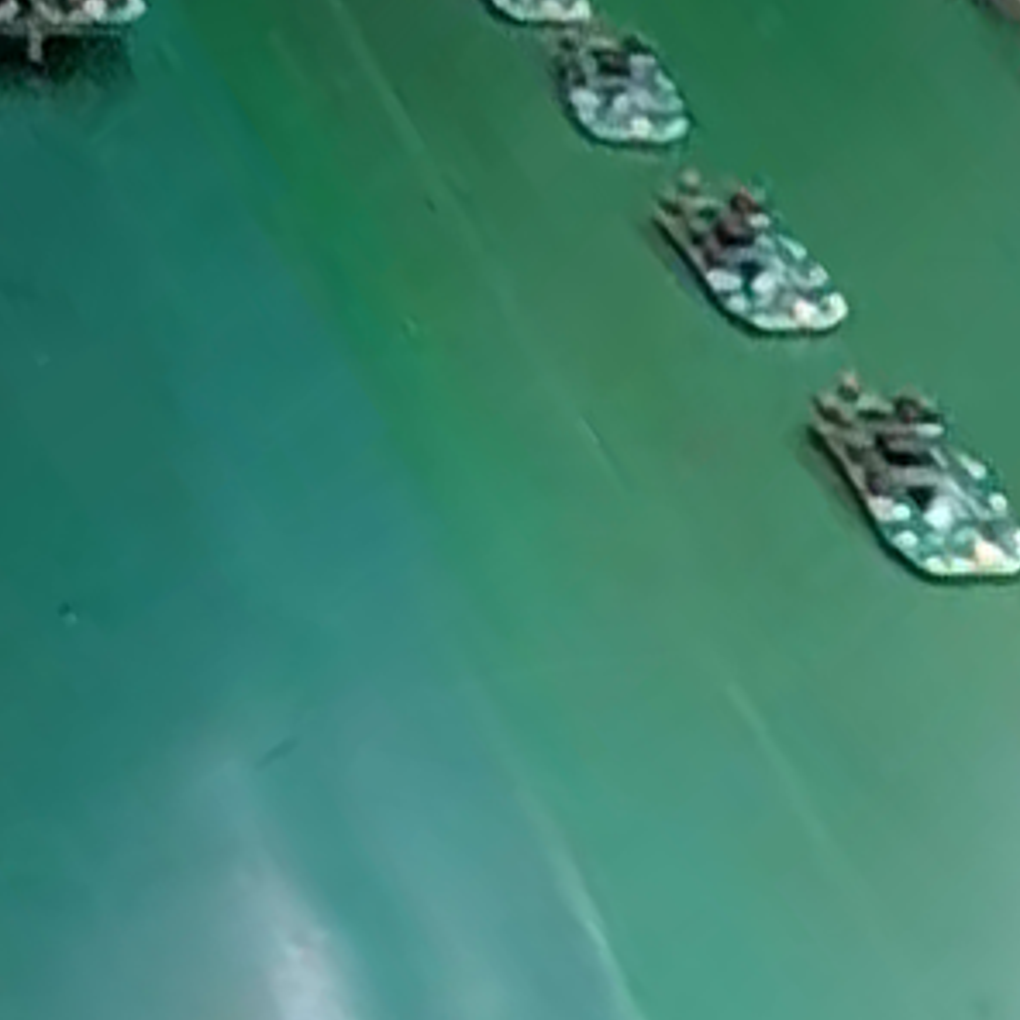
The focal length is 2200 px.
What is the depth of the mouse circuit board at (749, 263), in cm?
77.4
